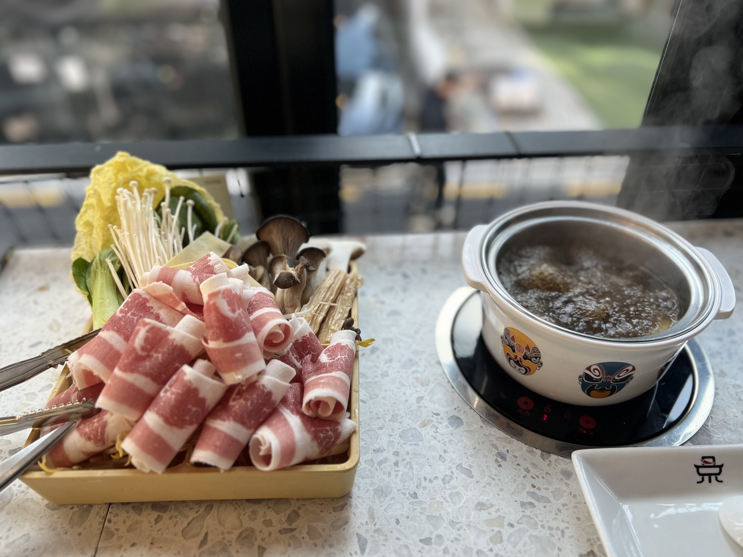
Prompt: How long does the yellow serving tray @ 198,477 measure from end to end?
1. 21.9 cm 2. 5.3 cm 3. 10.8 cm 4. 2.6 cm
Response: 1. 21.9 cm

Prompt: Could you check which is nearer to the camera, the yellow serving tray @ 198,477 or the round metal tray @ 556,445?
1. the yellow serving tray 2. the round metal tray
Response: 1. the yellow serving tray

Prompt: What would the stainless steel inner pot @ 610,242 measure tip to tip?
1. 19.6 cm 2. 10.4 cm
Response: 1. 19.6 cm

